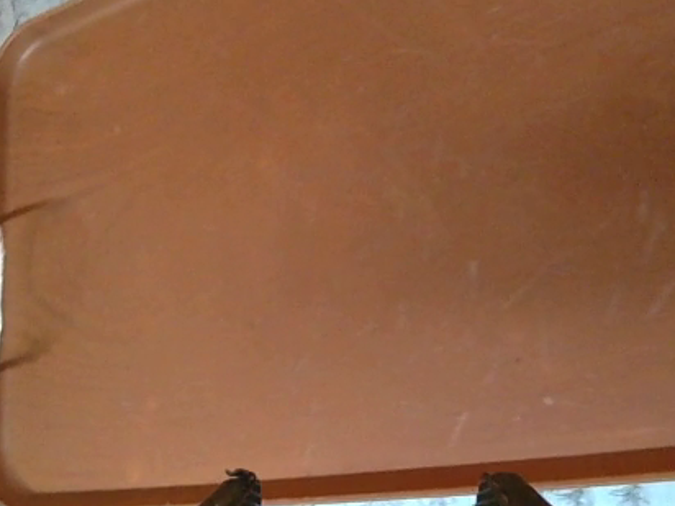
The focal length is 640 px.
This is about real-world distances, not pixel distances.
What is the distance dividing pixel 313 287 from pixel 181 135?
11.0cm

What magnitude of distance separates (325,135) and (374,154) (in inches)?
1.04

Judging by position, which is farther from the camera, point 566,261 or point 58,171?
point 58,171

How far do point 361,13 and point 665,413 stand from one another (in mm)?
204

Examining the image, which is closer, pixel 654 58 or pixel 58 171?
pixel 654 58

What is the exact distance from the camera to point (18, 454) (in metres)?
0.320

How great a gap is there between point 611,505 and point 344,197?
0.507 feet

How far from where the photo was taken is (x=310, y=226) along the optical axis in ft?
0.903

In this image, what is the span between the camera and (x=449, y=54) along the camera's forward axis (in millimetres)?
265

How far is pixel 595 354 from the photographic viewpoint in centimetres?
21.6

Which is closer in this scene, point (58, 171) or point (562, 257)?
point (562, 257)

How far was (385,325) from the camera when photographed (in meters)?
0.251

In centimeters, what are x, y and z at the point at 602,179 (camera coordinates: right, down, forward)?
(9.5, -2.6, 22.8)

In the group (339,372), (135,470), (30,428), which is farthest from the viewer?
(30,428)

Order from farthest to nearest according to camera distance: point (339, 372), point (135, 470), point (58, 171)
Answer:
point (58, 171) > point (135, 470) > point (339, 372)

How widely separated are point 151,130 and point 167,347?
11.2 centimetres

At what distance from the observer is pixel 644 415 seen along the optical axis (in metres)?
0.205

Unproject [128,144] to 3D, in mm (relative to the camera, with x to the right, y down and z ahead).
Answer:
(-106, -55, 332)

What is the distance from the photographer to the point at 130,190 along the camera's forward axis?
32.5cm

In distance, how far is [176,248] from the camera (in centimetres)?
30.4

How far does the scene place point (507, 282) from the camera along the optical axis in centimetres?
23.4

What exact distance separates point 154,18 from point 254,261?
0.497ft

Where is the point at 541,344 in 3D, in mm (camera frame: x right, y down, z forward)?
(73, 33, 224)
